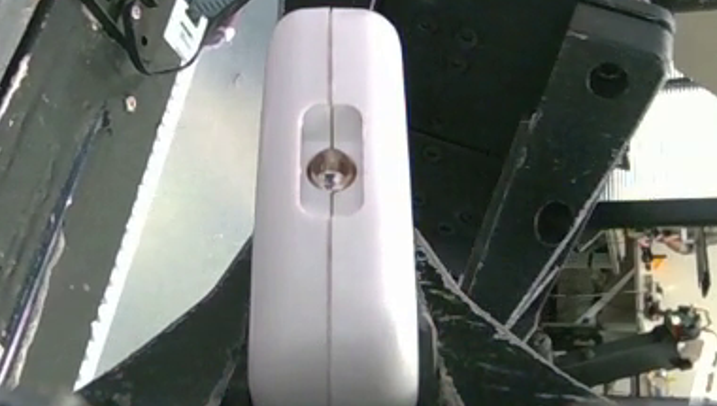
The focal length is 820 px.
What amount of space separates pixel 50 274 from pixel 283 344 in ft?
1.204

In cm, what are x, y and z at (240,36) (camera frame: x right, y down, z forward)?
(-9.1, -12.9, 62.1)

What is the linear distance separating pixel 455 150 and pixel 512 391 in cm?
11.4

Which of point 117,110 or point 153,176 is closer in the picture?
point 117,110

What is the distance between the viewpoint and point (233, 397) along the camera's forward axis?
0.083 metres

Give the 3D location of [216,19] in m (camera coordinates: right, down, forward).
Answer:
(-0.101, -0.131, 0.568)

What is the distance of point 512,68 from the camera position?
0.180 meters

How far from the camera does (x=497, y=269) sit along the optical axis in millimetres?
182

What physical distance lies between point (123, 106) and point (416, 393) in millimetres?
425

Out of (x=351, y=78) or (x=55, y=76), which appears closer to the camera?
(x=351, y=78)

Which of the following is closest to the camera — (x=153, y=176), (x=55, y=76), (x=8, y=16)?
(x=8, y=16)

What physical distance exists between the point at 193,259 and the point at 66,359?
13.6 centimetres

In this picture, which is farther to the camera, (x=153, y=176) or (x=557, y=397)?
(x=153, y=176)

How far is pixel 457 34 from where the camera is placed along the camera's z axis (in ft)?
0.586

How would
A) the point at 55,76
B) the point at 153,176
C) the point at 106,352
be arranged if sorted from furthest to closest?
the point at 153,176
the point at 106,352
the point at 55,76

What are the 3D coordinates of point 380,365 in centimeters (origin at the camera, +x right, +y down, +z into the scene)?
(0.2, 1.6, 8.5)

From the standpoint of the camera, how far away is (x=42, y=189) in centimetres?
42.0

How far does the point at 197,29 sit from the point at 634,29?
0.434 m

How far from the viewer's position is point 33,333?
40.8cm

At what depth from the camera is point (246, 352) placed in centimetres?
9.3

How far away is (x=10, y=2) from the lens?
1.317 feet

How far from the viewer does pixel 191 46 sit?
21.59 inches

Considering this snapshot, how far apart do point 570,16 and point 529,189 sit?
1.50 inches
